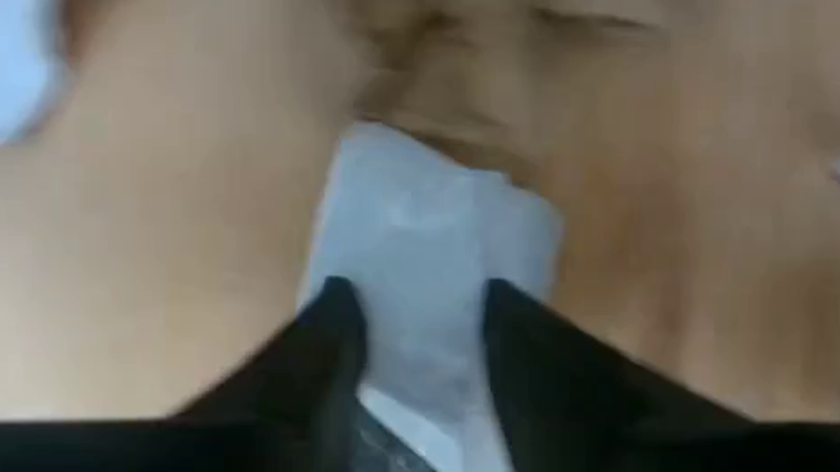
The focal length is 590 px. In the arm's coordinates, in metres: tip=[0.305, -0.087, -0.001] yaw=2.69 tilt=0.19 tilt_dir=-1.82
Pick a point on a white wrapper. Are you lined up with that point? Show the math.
White wrapper: pixel (413, 249)
Spot straight below the gripper: (426, 311)
Offset right in the image ≈ -0.003 m
Offset up in the image ≈ 0.014 m
Image right, in the arm's axes = (cos(yaw), sin(yaw)) = (cos(2.69), sin(2.69)) = (-0.900, 0.436)
Image up, in the arm's axes = (-sin(yaw), cos(yaw)) = (-0.436, -0.900)
Move = offset right × image right + offset up × image up = -0.003 × (-0.900, 0.436) + 0.014 × (-0.436, -0.900) = (-0.003, -0.014) m
Target = tip + move = (0.305, -0.087) + (-0.003, -0.014) = (0.302, -0.101) m
Length of the move = √((-0.003)² + (-0.014)²) = 0.014 m
Lined up (within 0.02 m)? 0.014 < 0.02, so yes
